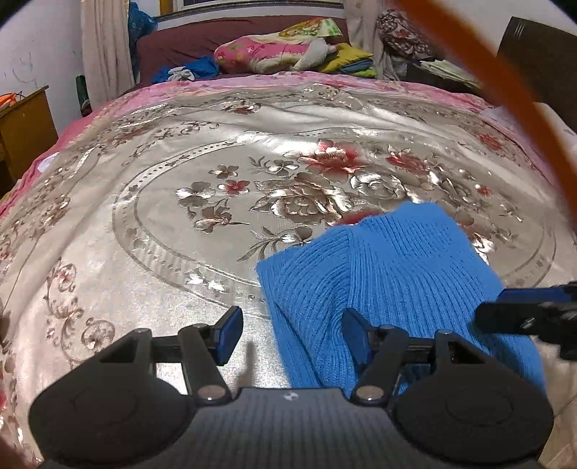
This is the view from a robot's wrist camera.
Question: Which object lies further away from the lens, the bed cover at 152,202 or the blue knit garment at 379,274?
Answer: I'd go with the bed cover.

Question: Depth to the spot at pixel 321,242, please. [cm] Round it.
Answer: It's roughly 21cm from the lens.

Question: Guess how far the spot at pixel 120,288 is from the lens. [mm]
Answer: Looks like 211mm.

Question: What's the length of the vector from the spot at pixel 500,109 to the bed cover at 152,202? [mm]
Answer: About 1083mm apart.

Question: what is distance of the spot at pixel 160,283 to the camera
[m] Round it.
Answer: It's about 0.22m away.

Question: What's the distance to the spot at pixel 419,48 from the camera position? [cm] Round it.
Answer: Maybe 126cm.

